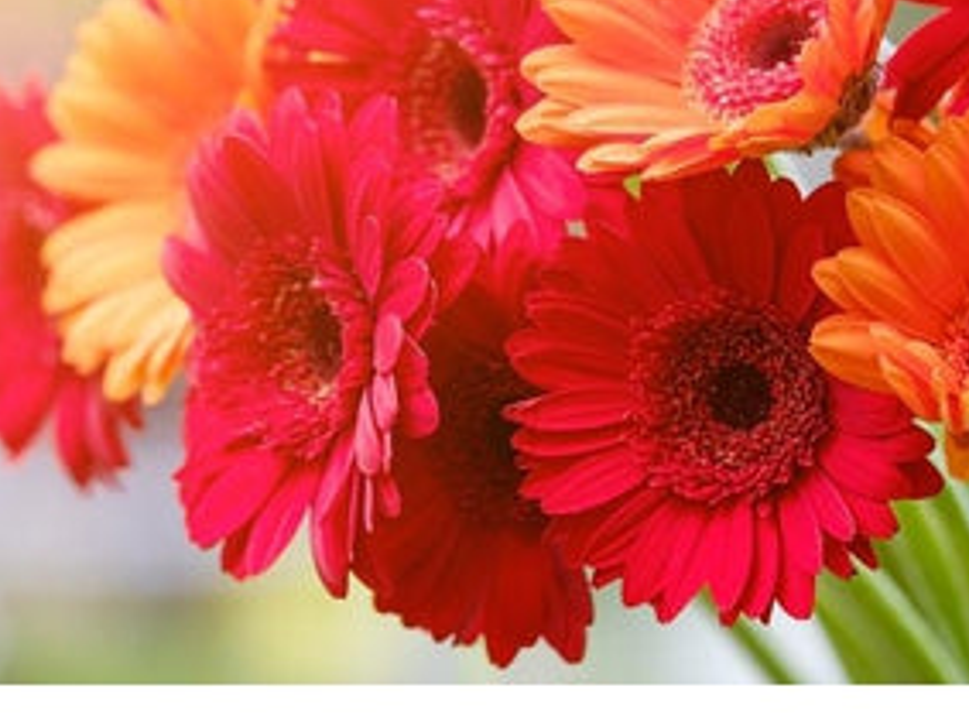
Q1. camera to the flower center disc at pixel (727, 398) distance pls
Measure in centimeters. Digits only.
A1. 70.2

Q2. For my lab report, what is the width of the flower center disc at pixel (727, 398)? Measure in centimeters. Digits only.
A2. 4.2

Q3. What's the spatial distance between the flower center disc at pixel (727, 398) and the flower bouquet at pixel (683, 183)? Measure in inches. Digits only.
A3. 1.8

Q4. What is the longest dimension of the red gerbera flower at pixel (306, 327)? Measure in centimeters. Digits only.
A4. 9.8

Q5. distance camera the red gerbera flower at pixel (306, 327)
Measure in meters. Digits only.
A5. 0.728

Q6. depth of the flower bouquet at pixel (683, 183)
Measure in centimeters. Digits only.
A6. 69.4

